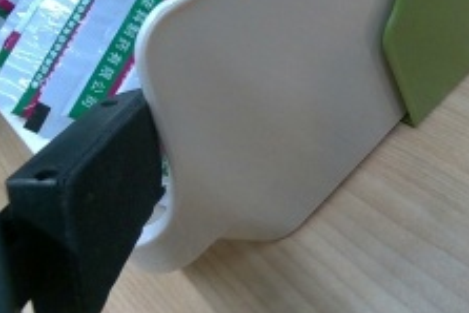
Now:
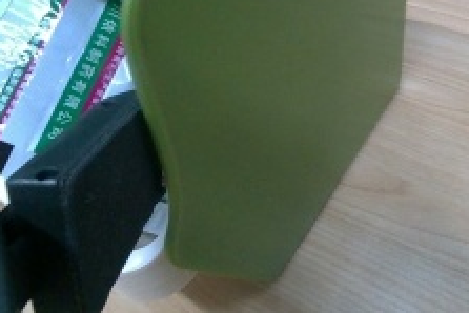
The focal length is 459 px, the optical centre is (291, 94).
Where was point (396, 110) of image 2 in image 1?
out of view
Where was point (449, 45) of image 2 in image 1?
out of view
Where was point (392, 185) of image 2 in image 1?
out of view
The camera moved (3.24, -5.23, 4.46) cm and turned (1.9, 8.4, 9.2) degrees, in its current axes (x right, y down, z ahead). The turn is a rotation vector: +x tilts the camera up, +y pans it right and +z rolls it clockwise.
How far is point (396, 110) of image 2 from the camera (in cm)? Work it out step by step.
Same point in image 1: out of view, so can't triangulate
Depth: about 22.1 cm
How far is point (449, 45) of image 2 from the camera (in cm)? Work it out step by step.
Same point in image 1: out of view, so can't triangulate
Depth: about 25.3 cm
